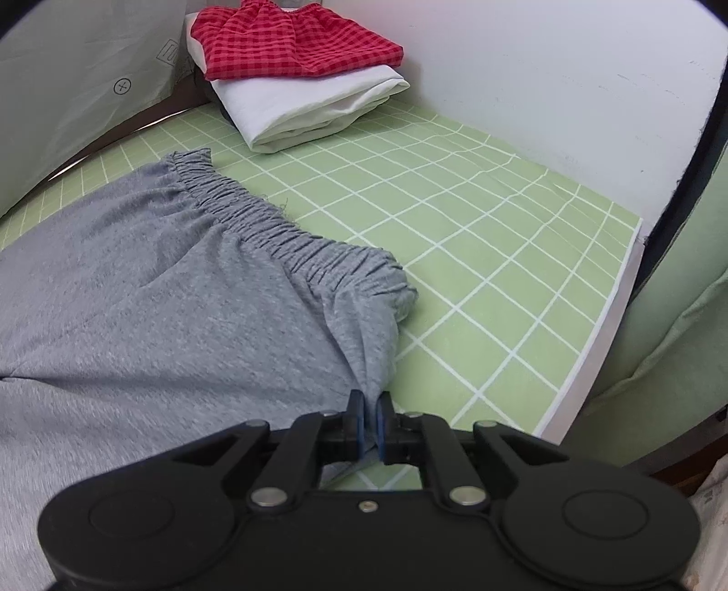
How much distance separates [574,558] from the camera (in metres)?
0.03

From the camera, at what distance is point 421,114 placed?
0.43 metres

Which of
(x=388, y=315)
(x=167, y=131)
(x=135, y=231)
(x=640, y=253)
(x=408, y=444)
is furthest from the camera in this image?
(x=167, y=131)

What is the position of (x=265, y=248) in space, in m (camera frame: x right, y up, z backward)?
(-0.068, 0.044, -0.209)

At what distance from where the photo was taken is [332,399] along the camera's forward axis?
145 mm

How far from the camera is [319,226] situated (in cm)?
24.9

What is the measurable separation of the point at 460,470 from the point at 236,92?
39.7 centimetres

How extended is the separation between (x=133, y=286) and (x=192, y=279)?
0.05 m

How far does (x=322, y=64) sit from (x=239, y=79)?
0.324 feet

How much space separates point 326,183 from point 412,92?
0.890 feet

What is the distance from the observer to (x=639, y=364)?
241mm

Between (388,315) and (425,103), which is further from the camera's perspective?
(425,103)

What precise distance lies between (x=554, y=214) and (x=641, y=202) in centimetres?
12.3

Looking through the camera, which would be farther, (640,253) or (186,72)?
(186,72)

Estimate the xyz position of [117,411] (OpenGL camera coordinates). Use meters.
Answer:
(-0.136, -0.051, -0.138)

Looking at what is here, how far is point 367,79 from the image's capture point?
0.32 m

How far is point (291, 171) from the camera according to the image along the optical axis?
11.85 inches

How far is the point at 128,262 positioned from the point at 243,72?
0.24 m

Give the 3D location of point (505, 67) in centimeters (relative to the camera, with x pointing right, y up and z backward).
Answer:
(16.3, 30.0, -30.1)

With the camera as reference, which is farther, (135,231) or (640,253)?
(640,253)

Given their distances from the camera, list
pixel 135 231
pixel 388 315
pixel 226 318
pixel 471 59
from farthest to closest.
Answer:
pixel 471 59
pixel 135 231
pixel 226 318
pixel 388 315

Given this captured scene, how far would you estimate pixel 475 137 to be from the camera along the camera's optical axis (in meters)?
0.38

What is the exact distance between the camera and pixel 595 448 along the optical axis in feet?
1.04
